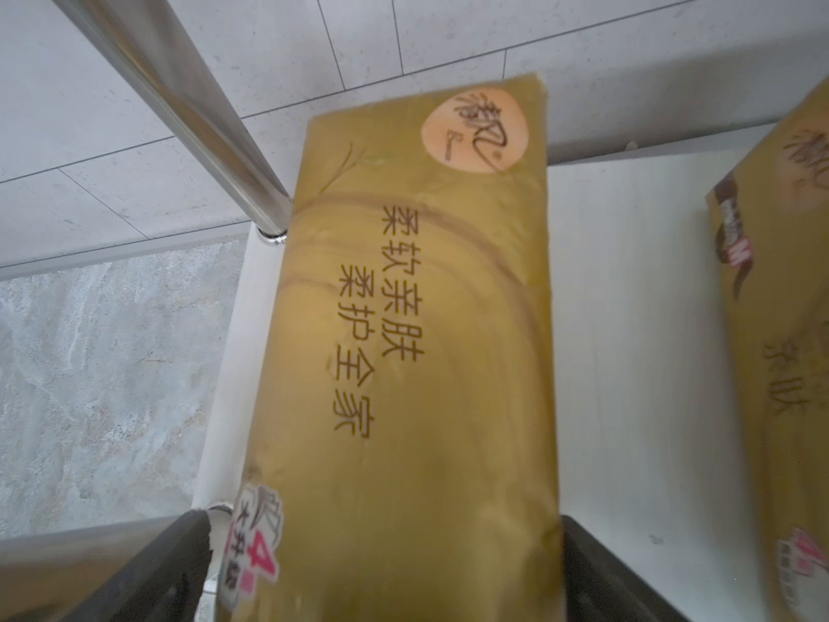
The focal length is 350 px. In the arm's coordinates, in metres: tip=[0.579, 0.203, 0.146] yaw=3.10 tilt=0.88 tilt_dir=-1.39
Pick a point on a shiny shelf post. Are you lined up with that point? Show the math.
Shiny shelf post: pixel (193, 107)
Spot straight below the gripper: (410, 511)
Gap right in the picture ≈ -0.072 m
Gap up in the picture ≈ 0.141 m
Picture right, in the arm's axes = (cos(yaw), sin(yaw)) = (cos(3.10), sin(3.10)) = (-0.999, 0.042)
Picture up, in the arm's axes = (-sin(yaw), cos(yaw)) = (-0.042, -0.999)
Move = gap right × picture right + gap up × picture up = -0.072 × (-0.999, 0.042) + 0.141 × (-0.042, -0.999) = (0.066, -0.144) m
Goal = tip + move = (0.579, 0.203) + (0.066, -0.144) = (0.645, 0.059) m
Distance to move = √(0.066² + (-0.144)²) = 0.158 m
Lined up (within 0.02 m)? 0.158 ≥ 0.02, so no
